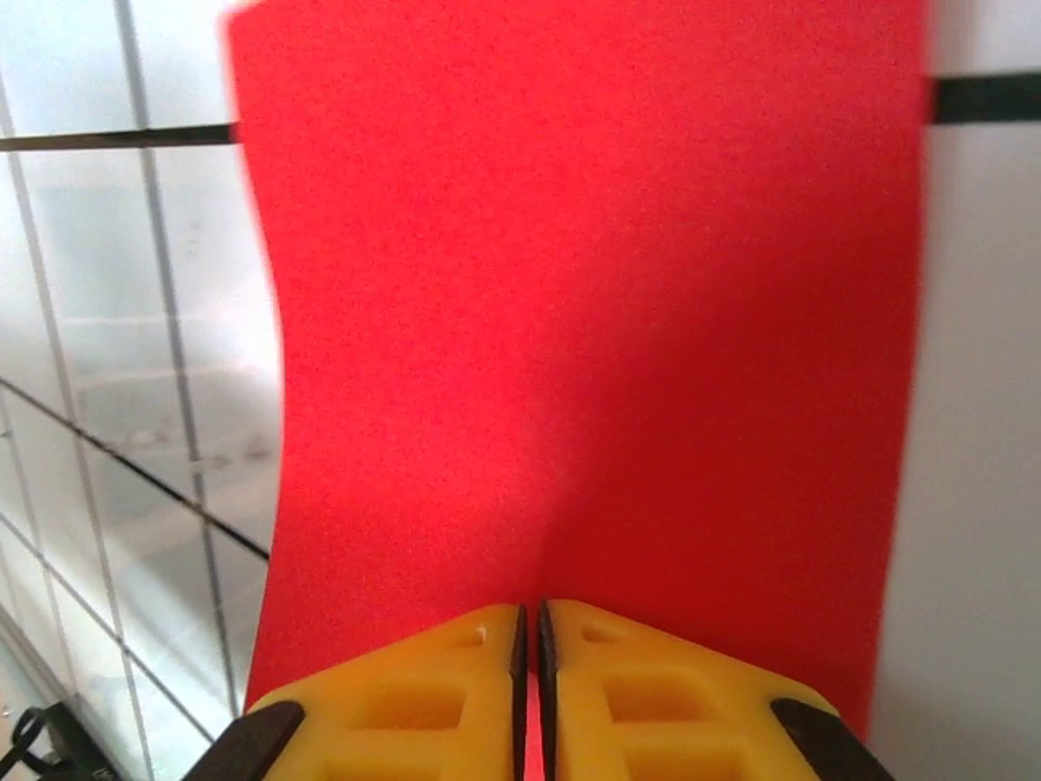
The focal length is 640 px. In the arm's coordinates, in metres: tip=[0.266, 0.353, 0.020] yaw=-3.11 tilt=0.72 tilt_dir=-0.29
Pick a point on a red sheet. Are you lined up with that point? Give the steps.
Red sheet: at (594, 244)
Where the gripper would land if lowered straight down: (559, 615)
Offset right in the picture ≈ 0.006 m
Offset up in the picture ≈ 0.054 m
Picture right, in the arm's axes = (cos(yaw), sin(yaw)) = (cos(-3.11), sin(-3.11)) = (-1.000, -0.032)
Picture up, in the arm's axes = (-sin(yaw), cos(yaw)) = (0.032, -1.000)
Move = offset right * picture right + offset up * picture up = 0.006 * (-1.000, -0.032) + 0.054 * (0.032, -1.000) = (-0.004, -0.054) m
New position = tip + move = (0.266, 0.353) + (-0.004, -0.054) = (0.262, 0.299) m
Length of the move = sqrt((-0.004)^2 + (-0.054)^2) = 0.054 m
Lined up (within 0.02 m)? 0.054 >= 0.02, so no
